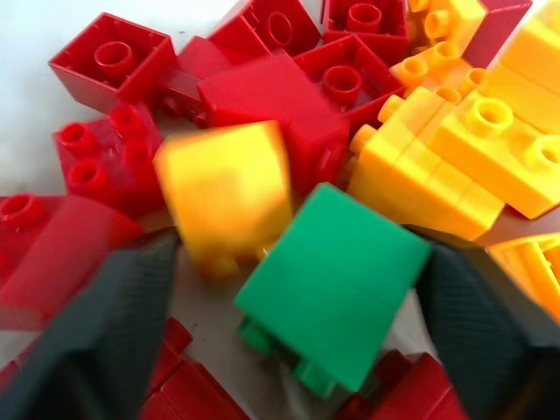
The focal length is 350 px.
distance from camera to the green block? Reply in plain English.
Answer: Somewhere near 80mm.
Can you estimate how wide the blurred yellow brick actually is? Reply in plain English.
Answer: Maybe 32mm.
Please work out how wide the green block is. Reply in plain English.
Answer: Something like 32mm.
How far does the blurred yellow brick lie from the point of view of this shot? Reply in plain English.
Answer: Approximately 89mm.
